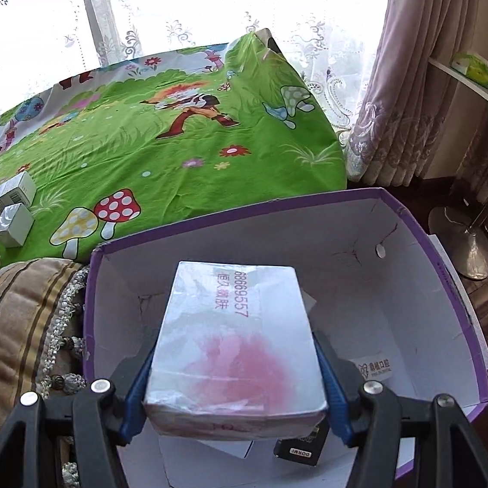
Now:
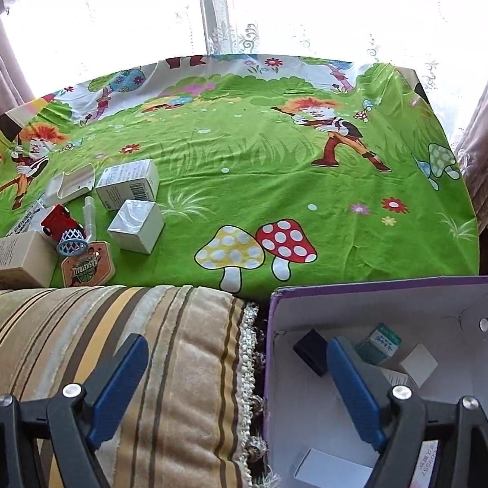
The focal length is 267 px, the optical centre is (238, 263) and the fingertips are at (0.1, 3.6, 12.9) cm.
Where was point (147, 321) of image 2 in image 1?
out of view
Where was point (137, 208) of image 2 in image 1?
[10, 211]
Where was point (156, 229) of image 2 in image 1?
[26, 224]
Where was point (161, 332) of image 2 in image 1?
out of view
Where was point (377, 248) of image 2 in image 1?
[203, 191]
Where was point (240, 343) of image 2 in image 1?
[62, 293]
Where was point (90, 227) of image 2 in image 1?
out of view
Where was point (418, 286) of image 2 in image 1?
[248, 216]
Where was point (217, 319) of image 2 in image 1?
[45, 276]
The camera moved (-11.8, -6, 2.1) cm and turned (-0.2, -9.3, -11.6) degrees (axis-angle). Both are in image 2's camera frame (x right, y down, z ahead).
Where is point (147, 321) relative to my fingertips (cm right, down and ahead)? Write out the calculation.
Match in image 1: out of view, so can't triangulate
Depth: about 16.0 cm
Right of the camera: about -5.8 cm
Down from the camera: about 3.7 cm
Offset = (right, down, depth) - fingertips = (-5.8, 3.7, 16.0) - (0.1, 3.6, 12.9) = (-5.9, 0.1, 3.1) cm
Between the fingers? no
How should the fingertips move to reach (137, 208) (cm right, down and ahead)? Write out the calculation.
Match in image 1: (10, 211)
Lens distortion: too large to triangulate
Depth: about 25.0 cm
Right of the camera: about -10.2 cm
Down from the camera: about -5.5 cm
Offset = (right, down, depth) - fingertips = (-10.2, -5.5, 25.0) - (0.1, 3.6, 12.9) = (-10.3, -9.1, 12.1) cm
Between the fingers? no
